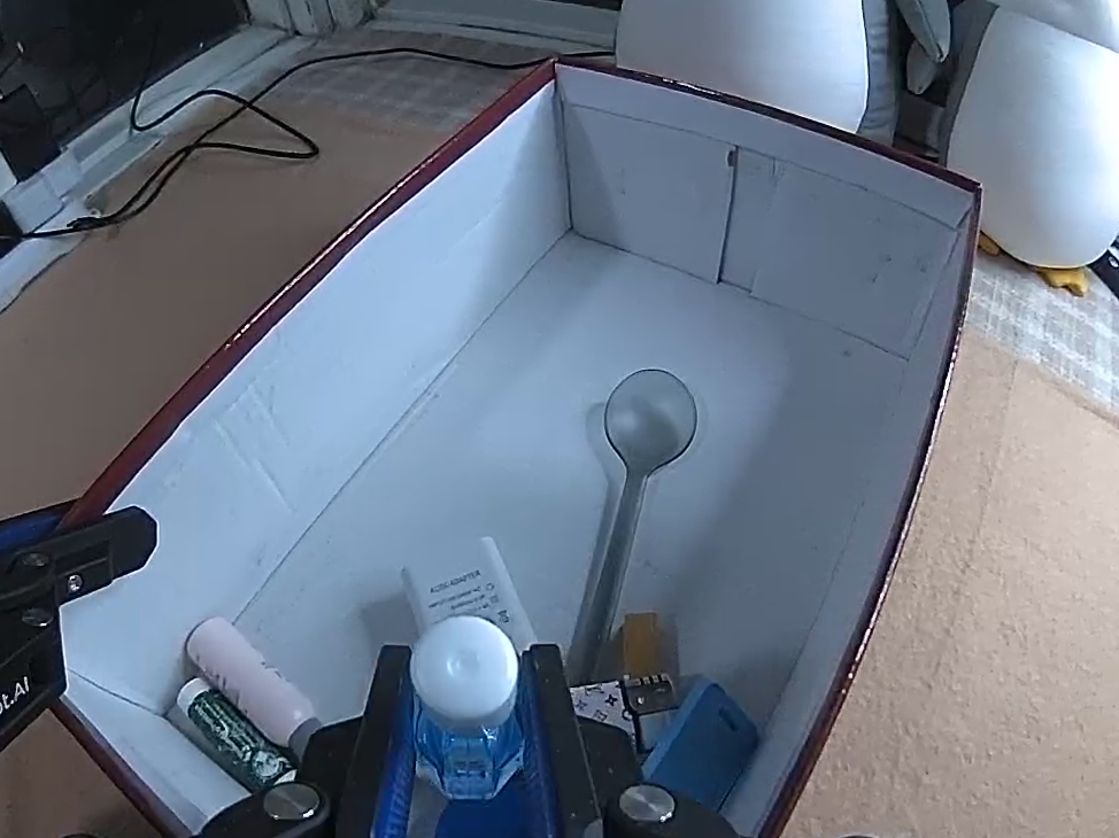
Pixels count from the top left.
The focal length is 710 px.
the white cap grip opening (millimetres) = 15
